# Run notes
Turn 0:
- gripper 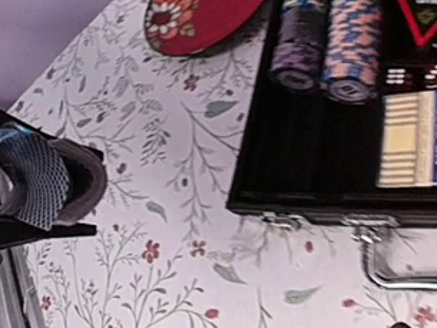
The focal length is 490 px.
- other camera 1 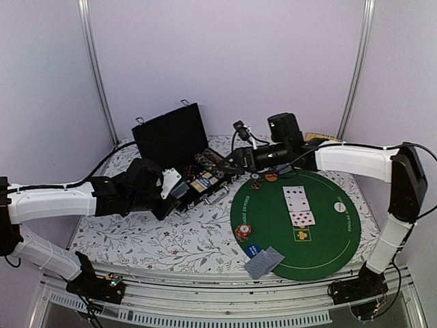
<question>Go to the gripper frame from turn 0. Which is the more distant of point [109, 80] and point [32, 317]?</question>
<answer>point [109, 80]</answer>
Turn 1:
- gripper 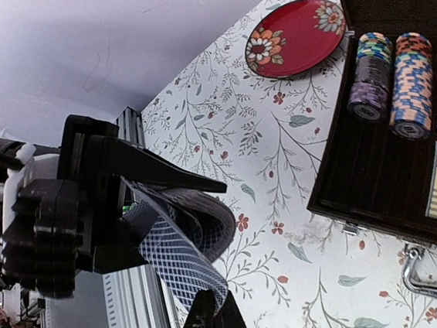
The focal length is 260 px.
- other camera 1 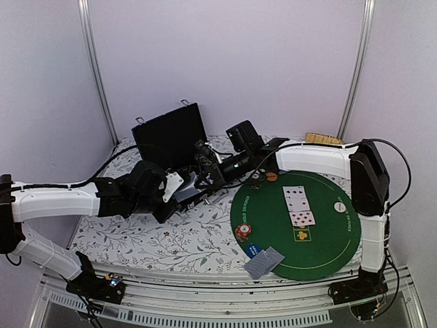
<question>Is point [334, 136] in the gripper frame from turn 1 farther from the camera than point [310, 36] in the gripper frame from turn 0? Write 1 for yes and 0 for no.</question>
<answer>0</answer>
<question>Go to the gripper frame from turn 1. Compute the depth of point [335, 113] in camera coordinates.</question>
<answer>234mm</answer>
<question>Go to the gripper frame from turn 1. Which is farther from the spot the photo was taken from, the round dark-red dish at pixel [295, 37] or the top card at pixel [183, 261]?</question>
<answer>the round dark-red dish</answer>
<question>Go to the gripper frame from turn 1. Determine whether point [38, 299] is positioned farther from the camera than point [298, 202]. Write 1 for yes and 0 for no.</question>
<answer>1</answer>
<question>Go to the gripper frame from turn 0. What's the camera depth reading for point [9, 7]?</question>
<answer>606mm</answer>
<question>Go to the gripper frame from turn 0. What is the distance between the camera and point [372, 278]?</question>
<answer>289mm</answer>
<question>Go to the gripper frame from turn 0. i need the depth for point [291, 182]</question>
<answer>342mm</answer>
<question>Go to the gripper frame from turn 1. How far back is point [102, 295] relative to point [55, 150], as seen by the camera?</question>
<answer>258mm</answer>
